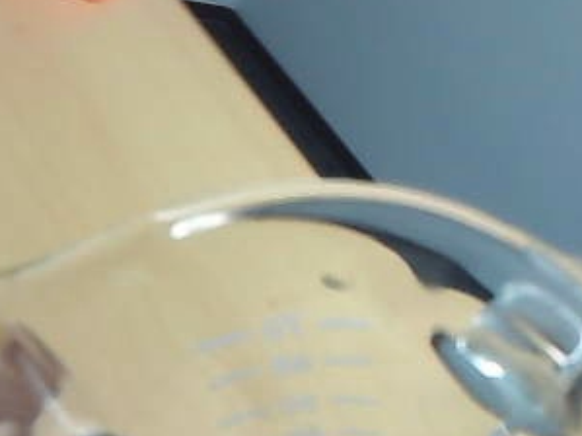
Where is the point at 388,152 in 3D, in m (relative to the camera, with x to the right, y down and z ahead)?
(0.234, -0.158, 2.141)

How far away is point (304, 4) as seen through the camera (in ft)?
7.897

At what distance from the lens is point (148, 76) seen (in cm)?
77.5

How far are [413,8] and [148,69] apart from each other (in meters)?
1.399

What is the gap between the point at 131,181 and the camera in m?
0.654

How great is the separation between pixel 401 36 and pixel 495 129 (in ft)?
1.257

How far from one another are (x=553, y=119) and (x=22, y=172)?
1.342m

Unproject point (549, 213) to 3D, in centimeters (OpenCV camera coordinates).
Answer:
(52.6, -0.8, 175.6)

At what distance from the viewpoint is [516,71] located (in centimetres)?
182.0

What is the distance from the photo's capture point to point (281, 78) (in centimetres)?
249.5

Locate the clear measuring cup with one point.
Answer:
[304, 429]

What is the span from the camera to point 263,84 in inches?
97.85

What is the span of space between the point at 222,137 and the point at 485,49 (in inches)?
49.98

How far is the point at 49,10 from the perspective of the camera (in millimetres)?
786

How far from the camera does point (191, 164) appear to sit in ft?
2.307

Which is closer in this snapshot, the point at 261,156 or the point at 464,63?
the point at 261,156
